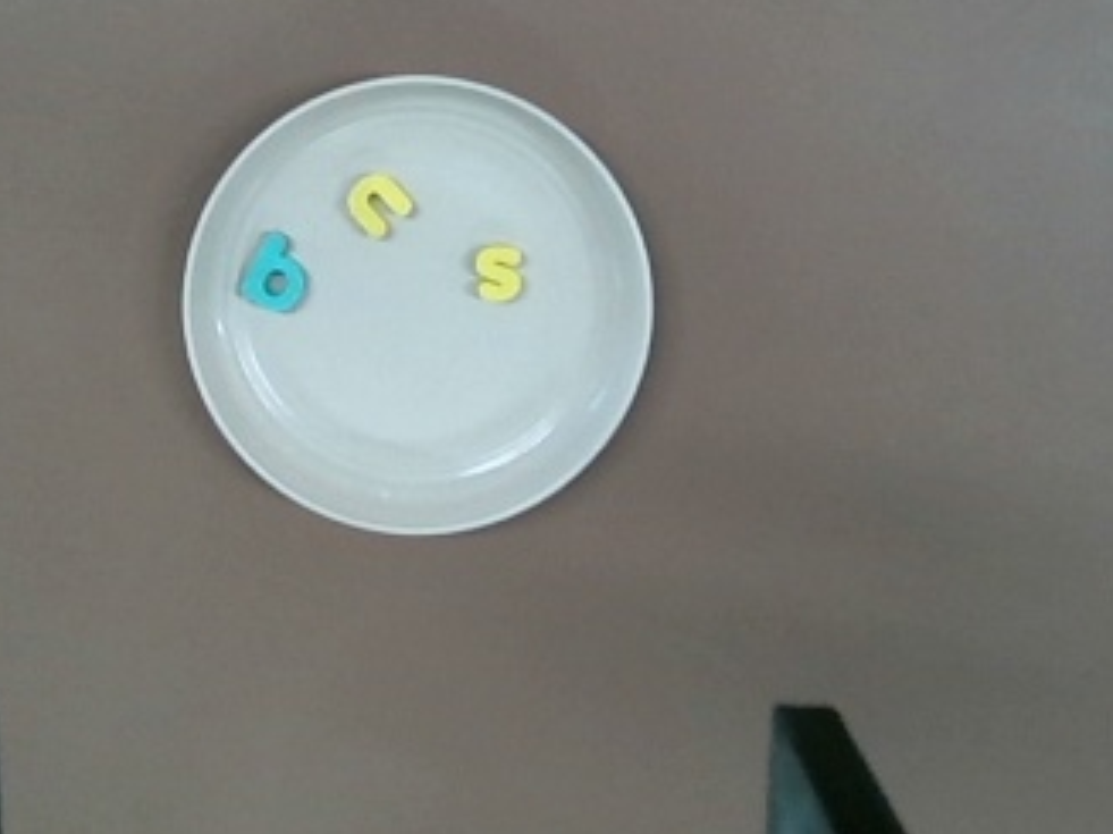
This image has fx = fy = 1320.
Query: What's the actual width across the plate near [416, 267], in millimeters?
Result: The width across the plate near [416, 267] works out to 200mm.
